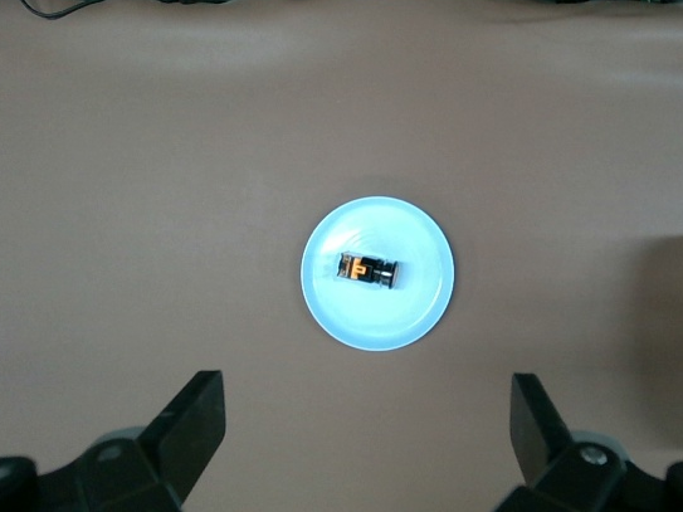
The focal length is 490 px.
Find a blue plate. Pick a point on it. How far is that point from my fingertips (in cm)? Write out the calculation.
Where the fingertips would meet: pixel (367, 399), depth ≈ 16.4 cm
Blue plate: pixel (366, 316), depth ≈ 60.1 cm
Ahead = object depth − fingertip depth = 60.1 − 16.4 = 43.7 cm
Right of the fingertips ≈ -2.8 cm
Down from the fingertips ≈ 6.2 cm
Distance = √(ahead² + right² + down²) = √(43.7² + (-2.8)² + 6.2²) = 44.2 cm
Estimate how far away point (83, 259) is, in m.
0.616
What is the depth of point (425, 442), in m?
0.587
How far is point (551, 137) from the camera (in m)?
0.620
